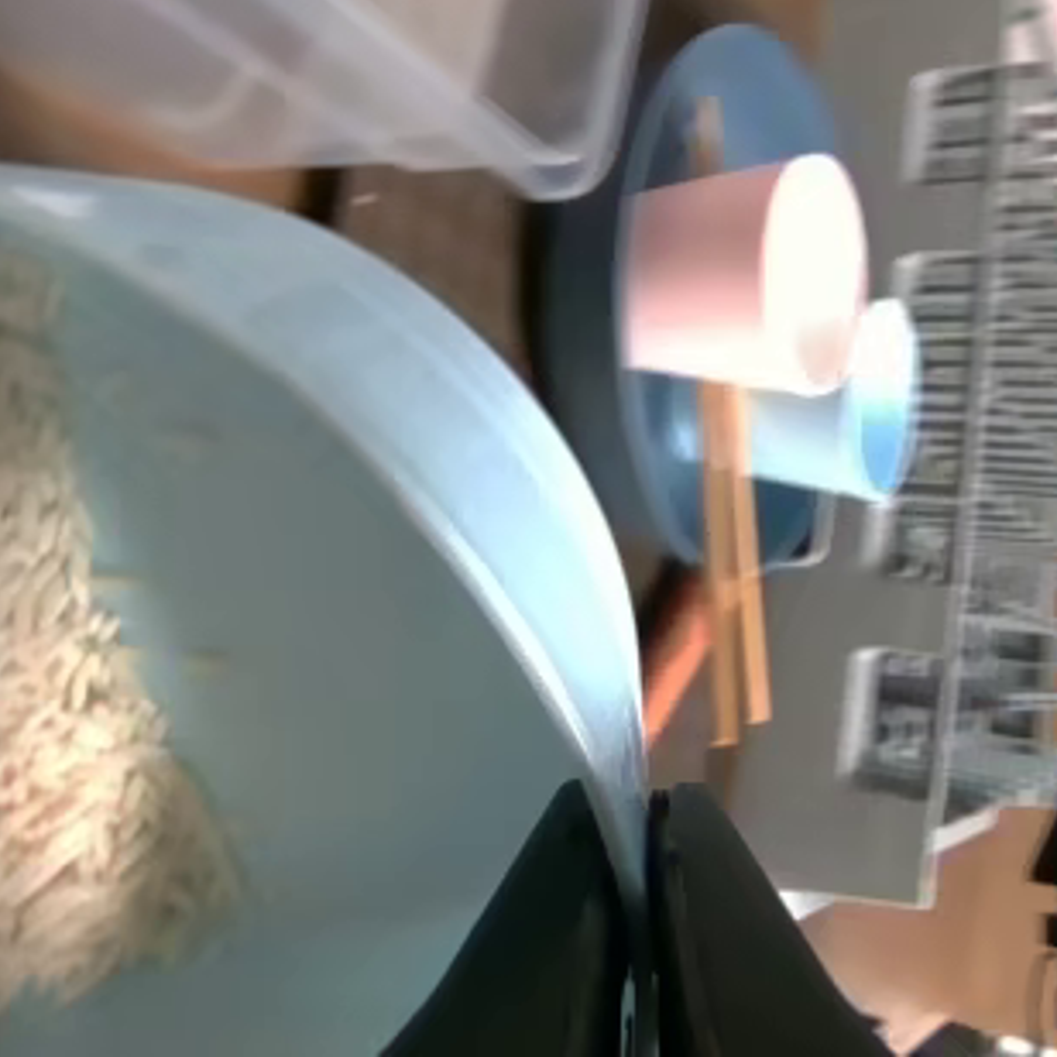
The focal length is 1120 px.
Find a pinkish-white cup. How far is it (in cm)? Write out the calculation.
Location: (746, 238)
Endpoints: (746, 169), (746, 386)
Span in pixels = 386 - 169 = 217 px
True span ≈ 6.7 cm
Depth = focal length × true span / span in pixels = 1120 × 6.7 / 217 = 34.6 cm
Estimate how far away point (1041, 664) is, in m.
0.910
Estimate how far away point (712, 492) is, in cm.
39.3
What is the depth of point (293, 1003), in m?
0.133
